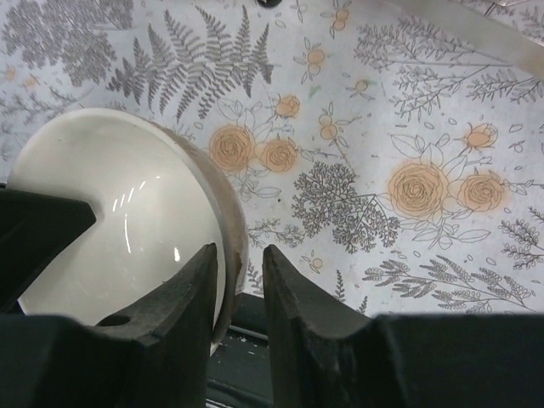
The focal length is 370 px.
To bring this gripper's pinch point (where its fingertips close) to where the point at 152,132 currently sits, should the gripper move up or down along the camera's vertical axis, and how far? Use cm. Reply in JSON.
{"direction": "up", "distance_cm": 4.7}

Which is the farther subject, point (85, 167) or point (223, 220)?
point (85, 167)

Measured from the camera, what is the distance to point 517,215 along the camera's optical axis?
26.3 cm

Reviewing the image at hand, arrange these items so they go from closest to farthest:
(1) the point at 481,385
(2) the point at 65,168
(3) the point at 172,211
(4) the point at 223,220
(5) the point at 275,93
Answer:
(1) the point at 481,385 → (4) the point at 223,220 → (2) the point at 65,168 → (3) the point at 172,211 → (5) the point at 275,93

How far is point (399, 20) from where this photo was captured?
0.281 meters

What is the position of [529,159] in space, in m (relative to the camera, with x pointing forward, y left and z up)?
(0.263, -0.174, 0.030)

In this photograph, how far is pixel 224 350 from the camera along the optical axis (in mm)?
301

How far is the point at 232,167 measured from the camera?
30.4 centimetres

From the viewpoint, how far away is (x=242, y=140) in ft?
0.994

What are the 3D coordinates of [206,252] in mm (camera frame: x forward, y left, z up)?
(131, 24, -17)

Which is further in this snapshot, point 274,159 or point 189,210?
point 274,159

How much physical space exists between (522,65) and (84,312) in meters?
0.317

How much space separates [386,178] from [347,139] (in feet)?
0.134

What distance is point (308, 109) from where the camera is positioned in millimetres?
293

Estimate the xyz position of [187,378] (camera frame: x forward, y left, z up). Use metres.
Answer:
(0.076, 0.018, -0.037)

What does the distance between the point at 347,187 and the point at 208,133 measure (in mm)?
123

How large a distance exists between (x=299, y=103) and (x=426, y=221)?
130 millimetres

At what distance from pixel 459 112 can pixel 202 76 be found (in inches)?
7.91

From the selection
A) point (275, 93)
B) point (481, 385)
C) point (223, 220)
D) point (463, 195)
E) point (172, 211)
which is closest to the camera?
point (481, 385)

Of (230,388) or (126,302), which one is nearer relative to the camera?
(126,302)

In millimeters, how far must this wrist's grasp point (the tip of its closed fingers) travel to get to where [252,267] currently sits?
154

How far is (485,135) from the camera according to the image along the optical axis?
0.880 ft

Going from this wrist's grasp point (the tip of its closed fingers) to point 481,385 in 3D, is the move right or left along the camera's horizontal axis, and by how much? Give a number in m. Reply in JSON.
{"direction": "right", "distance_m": 0.031}

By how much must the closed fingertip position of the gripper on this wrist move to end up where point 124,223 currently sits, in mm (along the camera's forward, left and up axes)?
(40, 65, 9)

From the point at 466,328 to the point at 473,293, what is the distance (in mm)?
268

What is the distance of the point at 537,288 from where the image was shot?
0.260m

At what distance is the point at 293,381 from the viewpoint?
0.069 meters
